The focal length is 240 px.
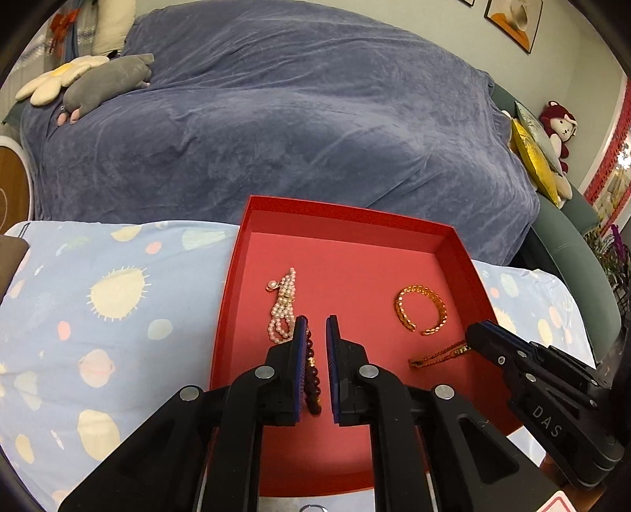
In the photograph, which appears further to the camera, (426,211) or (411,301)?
(426,211)

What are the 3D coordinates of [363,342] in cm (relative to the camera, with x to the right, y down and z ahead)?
(4.1, 6.7, 20.3)

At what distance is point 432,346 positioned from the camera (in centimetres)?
21.1

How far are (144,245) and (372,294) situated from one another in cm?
24.3

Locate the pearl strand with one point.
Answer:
(283, 305)

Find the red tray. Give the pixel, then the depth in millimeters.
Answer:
(462, 254), 244 millimeters

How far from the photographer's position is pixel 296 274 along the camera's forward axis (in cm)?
23.4

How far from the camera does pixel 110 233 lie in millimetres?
204

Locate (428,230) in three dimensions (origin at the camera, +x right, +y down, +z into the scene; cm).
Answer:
(13.2, -4.1, 26.7)

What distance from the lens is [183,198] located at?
2.017 ft

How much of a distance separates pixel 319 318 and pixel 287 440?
0.107 meters

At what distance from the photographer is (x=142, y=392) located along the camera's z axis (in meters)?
0.130

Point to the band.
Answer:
(438, 355)

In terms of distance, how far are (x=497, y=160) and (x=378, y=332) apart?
1.077m

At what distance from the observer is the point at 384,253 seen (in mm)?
276

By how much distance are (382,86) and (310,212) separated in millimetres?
899

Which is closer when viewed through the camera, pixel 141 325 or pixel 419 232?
pixel 141 325

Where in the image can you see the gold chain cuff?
(421, 311)

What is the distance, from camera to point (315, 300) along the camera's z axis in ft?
0.724

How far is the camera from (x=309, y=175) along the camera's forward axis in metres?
0.617

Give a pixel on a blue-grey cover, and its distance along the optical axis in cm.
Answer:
(296, 118), 55.7 cm
